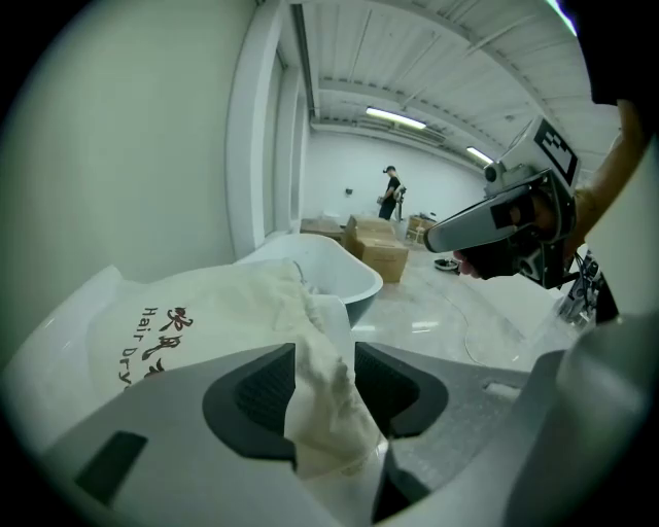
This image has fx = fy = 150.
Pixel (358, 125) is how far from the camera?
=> 112.9 in
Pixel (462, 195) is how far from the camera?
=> 149.4 in
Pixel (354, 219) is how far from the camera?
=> 79.7 in
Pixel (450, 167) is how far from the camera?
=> 136.2 in
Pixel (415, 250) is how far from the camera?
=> 120.8 in
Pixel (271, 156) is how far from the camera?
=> 59.1 in
